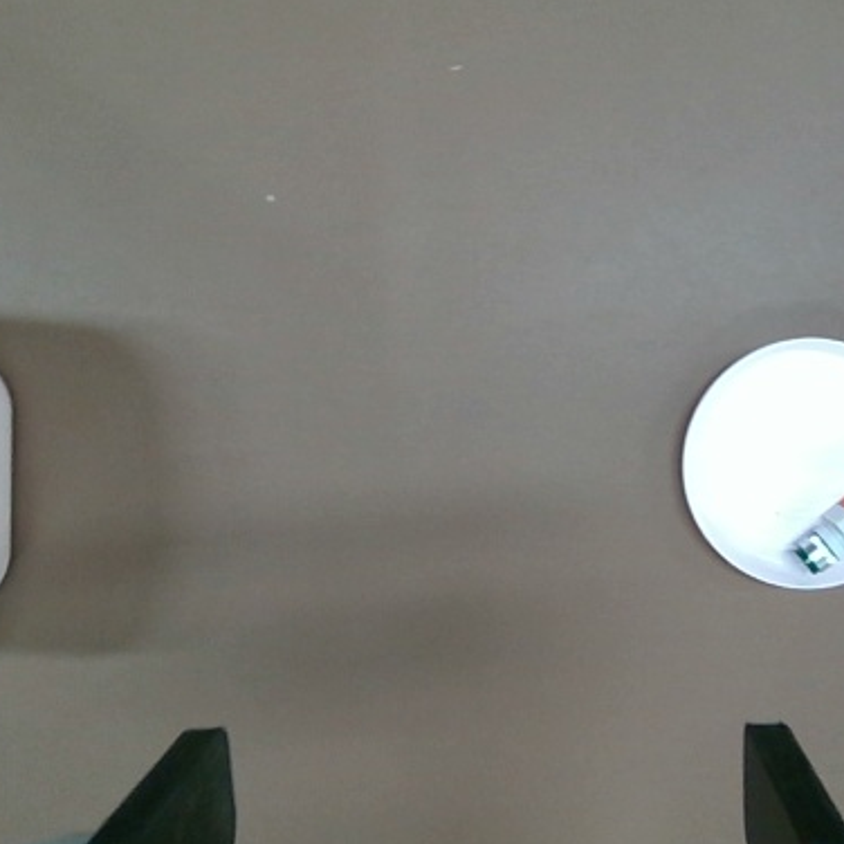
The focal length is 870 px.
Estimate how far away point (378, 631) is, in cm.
66.6
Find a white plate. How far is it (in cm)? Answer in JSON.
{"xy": [806, 423], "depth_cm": 64.3}
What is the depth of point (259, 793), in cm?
67.7
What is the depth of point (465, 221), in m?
0.65
